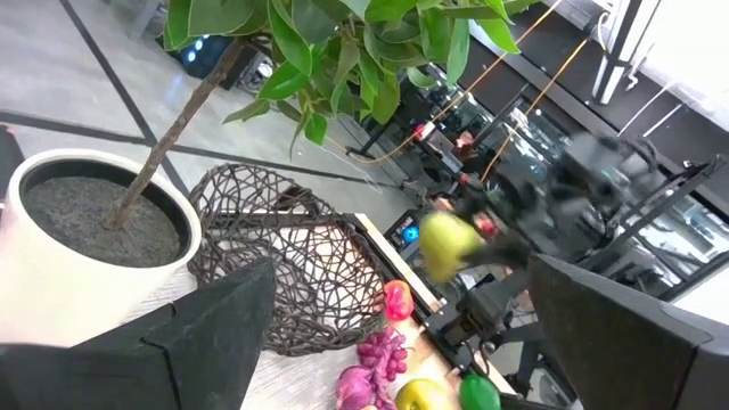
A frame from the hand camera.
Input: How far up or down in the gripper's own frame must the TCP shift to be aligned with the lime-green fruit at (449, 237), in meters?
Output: 0.139 m down
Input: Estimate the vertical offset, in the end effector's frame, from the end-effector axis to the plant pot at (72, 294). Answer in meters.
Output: 0.089 m down
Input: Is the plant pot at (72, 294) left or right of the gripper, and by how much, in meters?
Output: 0.218 m to the left
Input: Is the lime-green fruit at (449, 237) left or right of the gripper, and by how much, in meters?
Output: 0.092 m to the right
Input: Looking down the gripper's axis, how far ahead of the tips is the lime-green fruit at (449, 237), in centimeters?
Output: 33.3 cm
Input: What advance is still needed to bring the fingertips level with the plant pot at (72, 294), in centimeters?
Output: 12.3 cm
